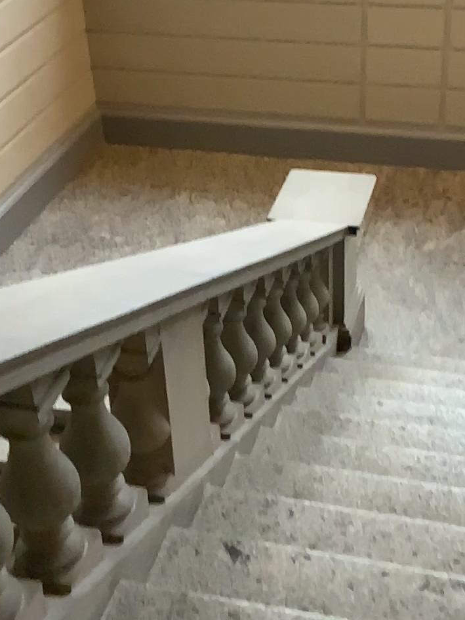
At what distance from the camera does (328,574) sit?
2850mm

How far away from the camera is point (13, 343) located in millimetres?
1903

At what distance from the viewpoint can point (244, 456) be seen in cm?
370

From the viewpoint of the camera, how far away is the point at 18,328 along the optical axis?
6.50 feet

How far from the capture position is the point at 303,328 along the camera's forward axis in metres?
4.89

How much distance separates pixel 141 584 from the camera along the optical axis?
2694mm

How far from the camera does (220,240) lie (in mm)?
3471

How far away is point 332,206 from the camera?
4424 mm

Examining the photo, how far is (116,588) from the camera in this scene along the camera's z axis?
2638 mm
